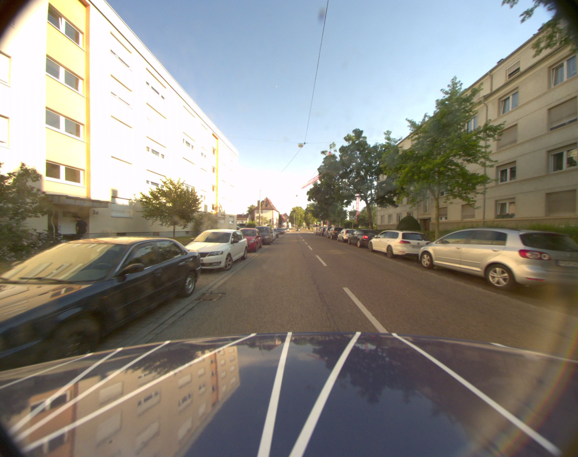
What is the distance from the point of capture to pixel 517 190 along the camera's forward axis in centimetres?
1647

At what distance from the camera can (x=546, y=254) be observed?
14.7ft

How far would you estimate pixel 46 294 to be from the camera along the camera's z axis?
8.05 ft

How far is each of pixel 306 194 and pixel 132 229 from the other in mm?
21584

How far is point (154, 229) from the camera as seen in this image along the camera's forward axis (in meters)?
17.9

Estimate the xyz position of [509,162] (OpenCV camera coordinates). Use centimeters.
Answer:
(1864, -578, 1728)

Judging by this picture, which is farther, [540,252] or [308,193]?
[308,193]

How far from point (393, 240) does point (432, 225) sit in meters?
21.1

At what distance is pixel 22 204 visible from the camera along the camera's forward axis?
330 inches

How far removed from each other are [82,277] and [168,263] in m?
1.32

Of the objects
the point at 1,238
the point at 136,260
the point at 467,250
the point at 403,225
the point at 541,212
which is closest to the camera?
the point at 136,260

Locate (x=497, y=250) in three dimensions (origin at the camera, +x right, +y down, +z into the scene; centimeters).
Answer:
(528, 51, 518)

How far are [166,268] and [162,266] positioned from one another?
6.4 inches

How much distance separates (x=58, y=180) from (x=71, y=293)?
53.2 ft

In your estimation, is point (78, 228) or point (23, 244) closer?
point (23, 244)

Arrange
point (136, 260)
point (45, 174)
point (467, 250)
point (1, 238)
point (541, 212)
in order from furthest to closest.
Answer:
point (541, 212) → point (45, 174) → point (1, 238) → point (467, 250) → point (136, 260)

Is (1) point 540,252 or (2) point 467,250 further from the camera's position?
(2) point 467,250

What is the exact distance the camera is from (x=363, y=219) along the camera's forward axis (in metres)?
65.7

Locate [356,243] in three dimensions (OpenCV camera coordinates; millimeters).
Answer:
(5436, 1009, 16539)

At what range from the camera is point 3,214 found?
24.9 ft

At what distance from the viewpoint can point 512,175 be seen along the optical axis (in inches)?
746

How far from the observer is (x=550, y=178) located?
14.3 meters

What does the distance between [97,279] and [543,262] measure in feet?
29.6
